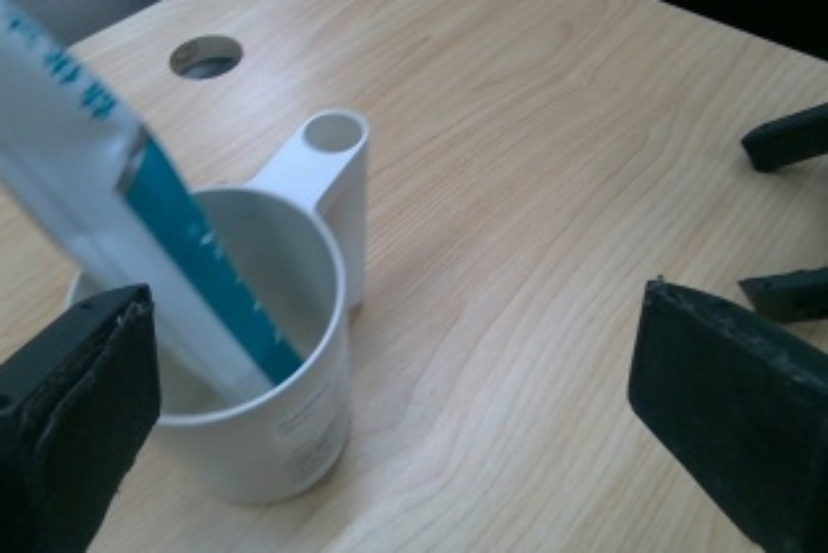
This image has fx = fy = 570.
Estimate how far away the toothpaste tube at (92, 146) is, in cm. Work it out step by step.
Real size: about 3.3 cm
Endpoints: (28, 211), (128, 111)
Size in the image = sqrt((128 - 28)^2 + (211 - 111)^2) = 141 px
Distance from the camera = focal length * real size / size in the image = 570 * 3.3 / 141 = 13.3 cm
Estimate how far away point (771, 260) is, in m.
0.26
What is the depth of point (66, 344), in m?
0.07
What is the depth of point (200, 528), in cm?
21.0
